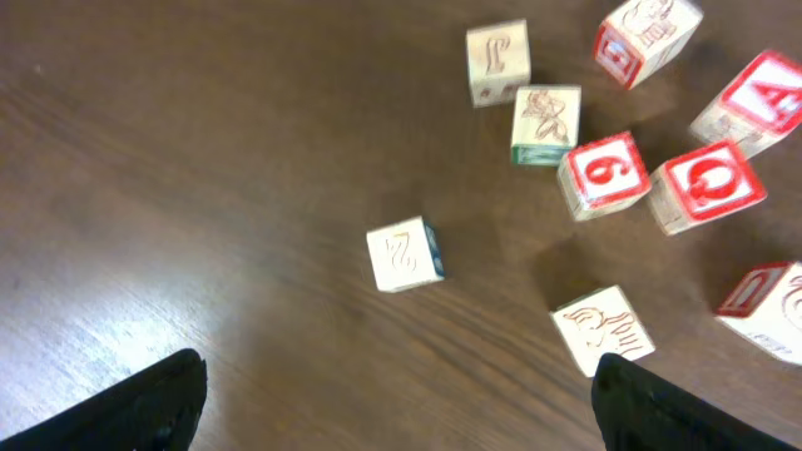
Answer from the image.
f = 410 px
Would nudging the camera rightward bring the red-faced block near [706, 182] closer to the middle of the view?
a) no
b) yes

b

Is 'go right' good advice for getting the gripper to the neighbour block near [749, 117], judging by the camera view?
a) yes
b) no

a

